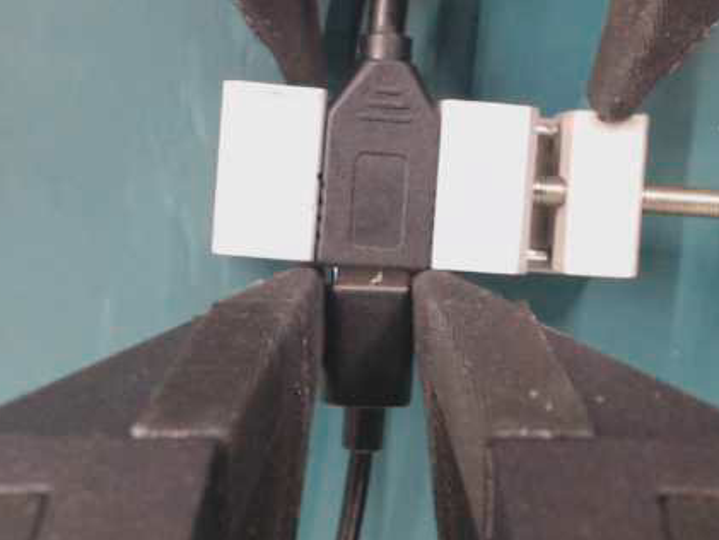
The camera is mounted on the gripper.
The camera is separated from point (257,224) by 16.4 centimeters.
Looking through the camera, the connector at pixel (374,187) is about 16.6 centimeters away.
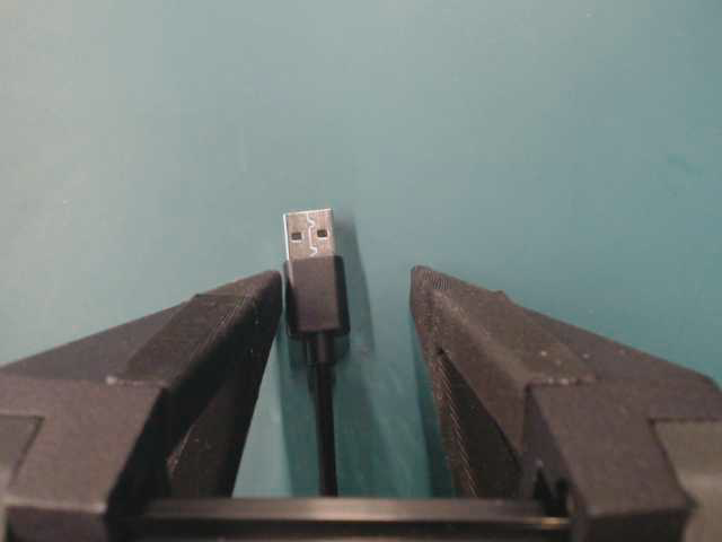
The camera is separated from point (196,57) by 18.0 centimeters.
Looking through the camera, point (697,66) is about 16.5 centimeters away.
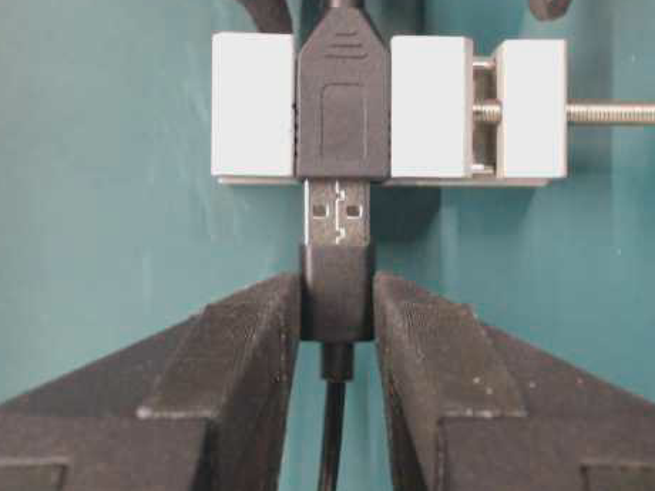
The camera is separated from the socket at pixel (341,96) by 17.1 centimeters.
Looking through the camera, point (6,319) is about 18.1 centimeters away.
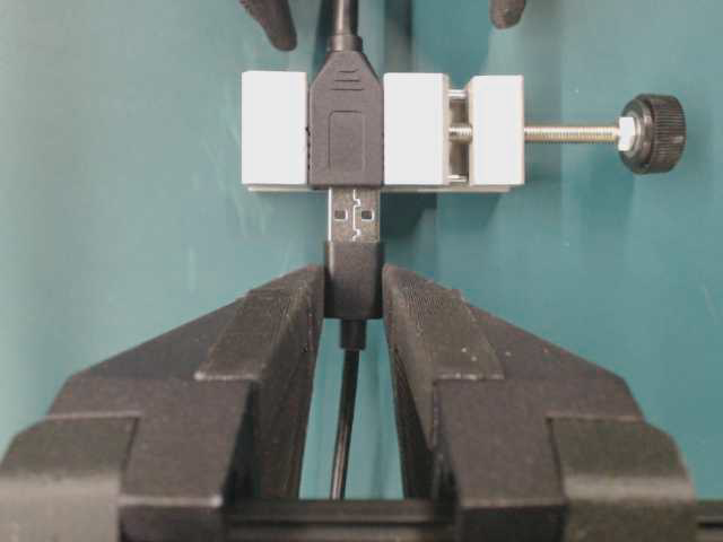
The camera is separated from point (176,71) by 18.1 centimeters.
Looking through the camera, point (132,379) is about 8.3 centimeters away.
